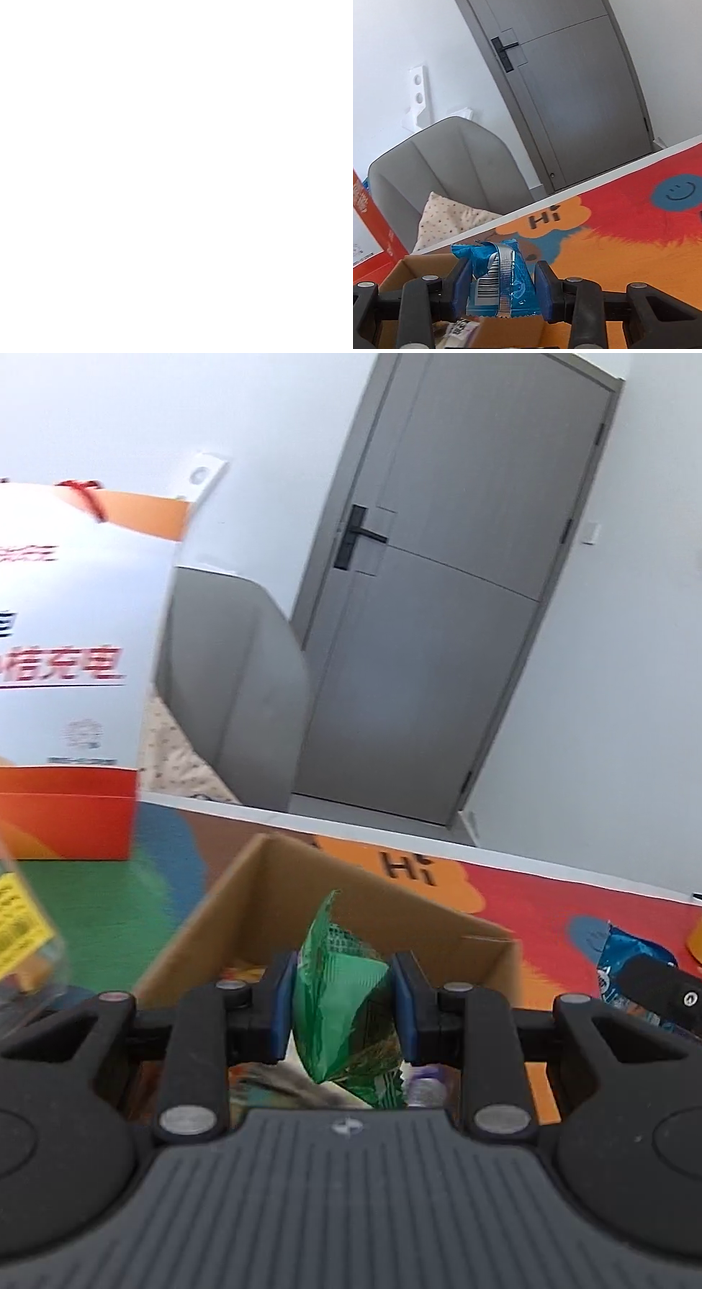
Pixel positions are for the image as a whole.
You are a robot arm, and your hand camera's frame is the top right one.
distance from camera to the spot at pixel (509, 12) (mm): 1623
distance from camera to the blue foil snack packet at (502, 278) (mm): 126
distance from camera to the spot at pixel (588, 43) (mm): 1723
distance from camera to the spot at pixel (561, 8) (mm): 1630
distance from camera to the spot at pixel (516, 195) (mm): 950
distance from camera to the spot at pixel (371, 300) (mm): 74
